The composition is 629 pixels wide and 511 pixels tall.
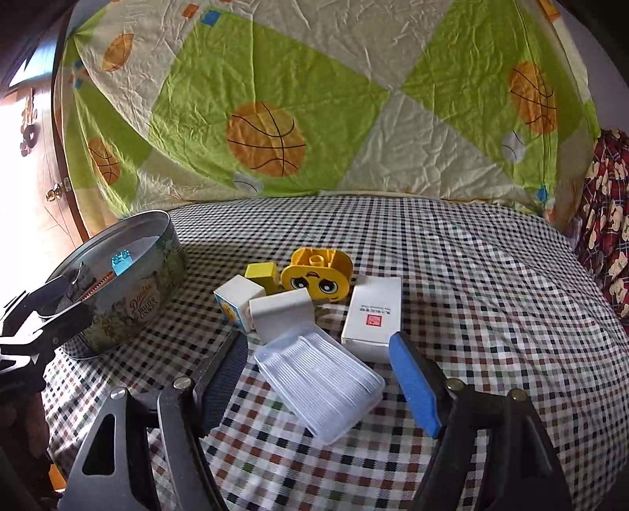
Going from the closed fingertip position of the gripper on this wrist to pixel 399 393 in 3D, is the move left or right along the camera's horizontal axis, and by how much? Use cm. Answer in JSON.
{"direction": "right", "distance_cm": 5.5}

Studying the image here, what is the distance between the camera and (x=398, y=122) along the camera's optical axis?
343 millimetres

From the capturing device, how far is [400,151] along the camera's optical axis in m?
0.38

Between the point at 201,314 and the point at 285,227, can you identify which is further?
the point at 285,227

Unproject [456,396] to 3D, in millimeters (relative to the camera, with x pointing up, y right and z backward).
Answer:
(-42, 46, -63)

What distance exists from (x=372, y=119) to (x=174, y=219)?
464 mm

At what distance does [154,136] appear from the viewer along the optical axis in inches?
15.88

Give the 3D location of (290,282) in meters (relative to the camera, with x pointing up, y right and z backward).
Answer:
(-0.011, -0.025, -0.221)

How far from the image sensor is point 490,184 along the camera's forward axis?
1.182ft

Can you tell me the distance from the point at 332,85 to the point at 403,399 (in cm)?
44.1

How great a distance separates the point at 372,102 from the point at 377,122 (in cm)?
3.7

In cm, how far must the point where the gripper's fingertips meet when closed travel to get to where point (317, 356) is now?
3.1

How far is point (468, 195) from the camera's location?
0.39 meters

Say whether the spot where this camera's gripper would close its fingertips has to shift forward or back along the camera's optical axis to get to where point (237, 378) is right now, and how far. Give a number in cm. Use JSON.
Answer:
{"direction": "back", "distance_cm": 3.8}

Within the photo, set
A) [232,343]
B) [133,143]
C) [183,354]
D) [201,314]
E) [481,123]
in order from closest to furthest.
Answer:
[232,343] → [183,354] → [201,314] → [481,123] → [133,143]

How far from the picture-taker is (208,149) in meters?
0.42

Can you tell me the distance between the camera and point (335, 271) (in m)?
0.20

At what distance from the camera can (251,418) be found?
0.448 feet

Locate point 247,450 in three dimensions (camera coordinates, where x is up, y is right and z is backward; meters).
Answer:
(-0.114, -0.044, -0.117)

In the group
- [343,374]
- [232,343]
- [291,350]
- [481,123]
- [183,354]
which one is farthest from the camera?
[481,123]

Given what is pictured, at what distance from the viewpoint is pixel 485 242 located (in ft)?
0.93

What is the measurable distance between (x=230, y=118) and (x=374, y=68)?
0.909ft

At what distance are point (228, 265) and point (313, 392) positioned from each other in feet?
0.69

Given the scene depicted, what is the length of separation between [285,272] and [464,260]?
0.715 feet

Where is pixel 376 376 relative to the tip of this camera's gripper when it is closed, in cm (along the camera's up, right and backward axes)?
(-2.9, 3.6, -0.7)

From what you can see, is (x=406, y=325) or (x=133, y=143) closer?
(x=406, y=325)

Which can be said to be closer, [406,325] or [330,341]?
[330,341]
